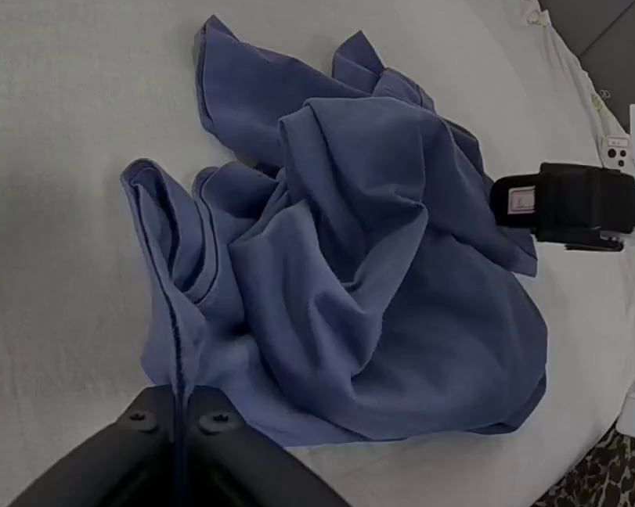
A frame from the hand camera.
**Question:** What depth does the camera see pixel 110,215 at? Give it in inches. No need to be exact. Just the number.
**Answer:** 8

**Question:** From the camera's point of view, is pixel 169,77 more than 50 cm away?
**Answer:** nope

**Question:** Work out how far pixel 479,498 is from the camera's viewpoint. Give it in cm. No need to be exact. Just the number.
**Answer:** 26

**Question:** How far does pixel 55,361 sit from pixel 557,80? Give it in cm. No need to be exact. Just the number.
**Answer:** 75

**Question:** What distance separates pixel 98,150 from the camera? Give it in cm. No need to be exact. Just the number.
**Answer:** 20

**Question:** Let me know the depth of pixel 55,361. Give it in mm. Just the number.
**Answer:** 154

